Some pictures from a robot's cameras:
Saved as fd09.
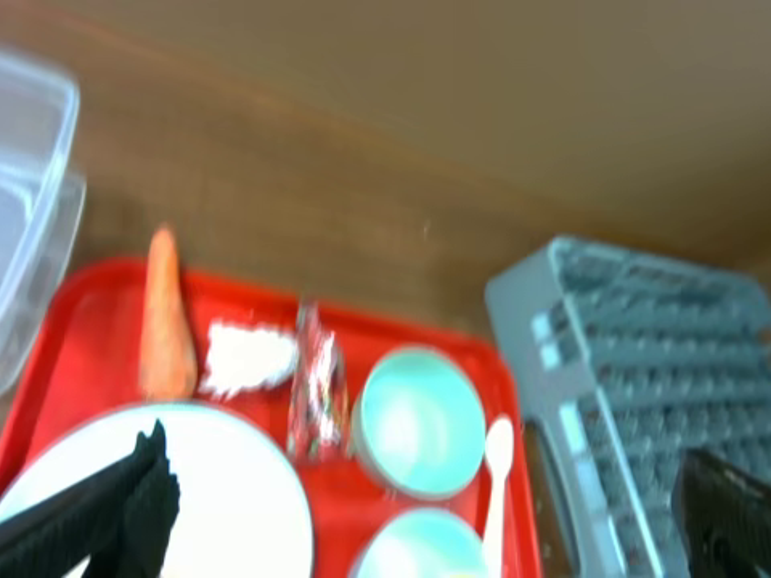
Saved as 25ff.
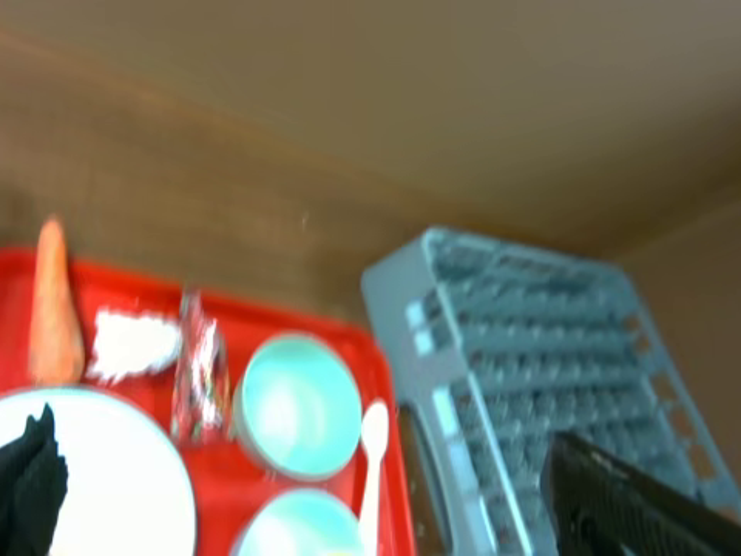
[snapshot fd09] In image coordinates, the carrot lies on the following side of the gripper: left.
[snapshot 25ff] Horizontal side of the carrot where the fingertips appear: right
